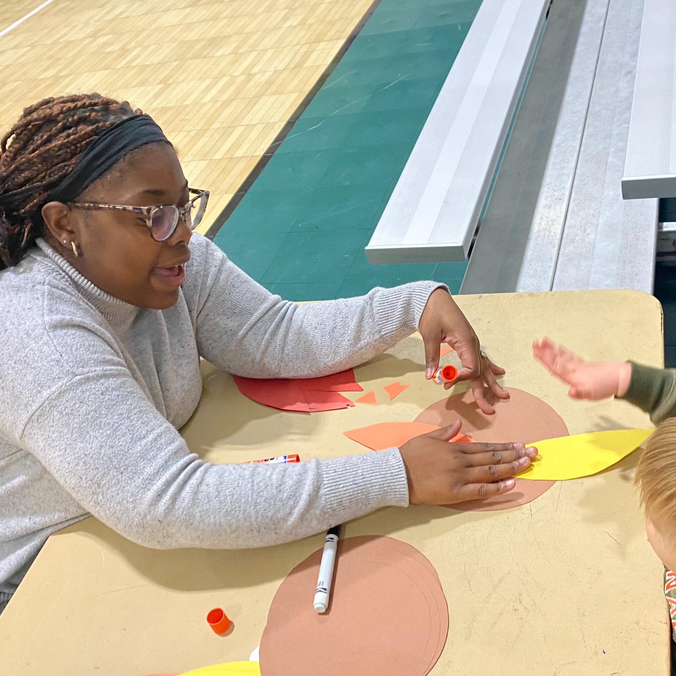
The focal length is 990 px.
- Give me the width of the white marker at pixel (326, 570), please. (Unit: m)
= 0.013
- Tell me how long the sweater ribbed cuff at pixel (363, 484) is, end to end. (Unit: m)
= 0.092
